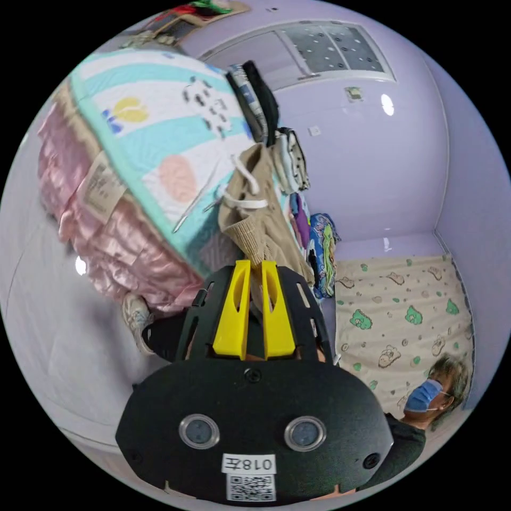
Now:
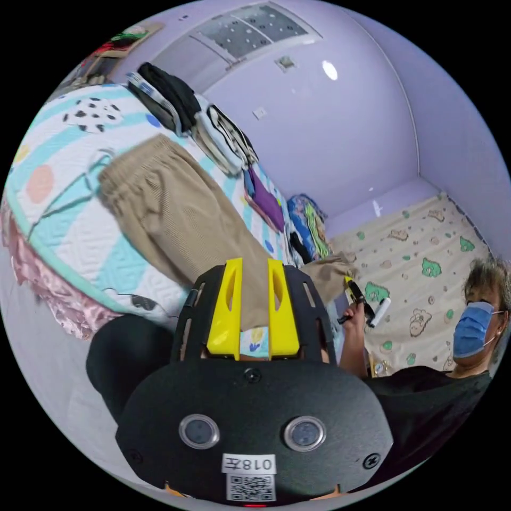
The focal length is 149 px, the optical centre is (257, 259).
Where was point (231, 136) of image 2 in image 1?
[297, 162]
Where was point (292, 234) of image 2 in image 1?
[311, 251]
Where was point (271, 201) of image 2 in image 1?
[305, 221]
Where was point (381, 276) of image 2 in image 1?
[370, 308]
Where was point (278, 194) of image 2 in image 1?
[305, 208]
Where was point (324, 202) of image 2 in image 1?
[342, 227]
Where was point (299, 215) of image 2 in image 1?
[318, 233]
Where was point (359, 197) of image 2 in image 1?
[374, 232]
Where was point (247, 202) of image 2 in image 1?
[289, 219]
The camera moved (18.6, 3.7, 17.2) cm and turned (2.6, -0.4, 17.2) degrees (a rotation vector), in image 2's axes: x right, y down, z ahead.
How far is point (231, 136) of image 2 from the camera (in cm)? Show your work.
In image 1: (297, 162)
Lens distortion: too large to triangulate
Depth ≈ 56.3 cm
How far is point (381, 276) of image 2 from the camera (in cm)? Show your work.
In image 1: (370, 308)
Lens distortion: too large to triangulate
Depth ≈ 125.7 cm
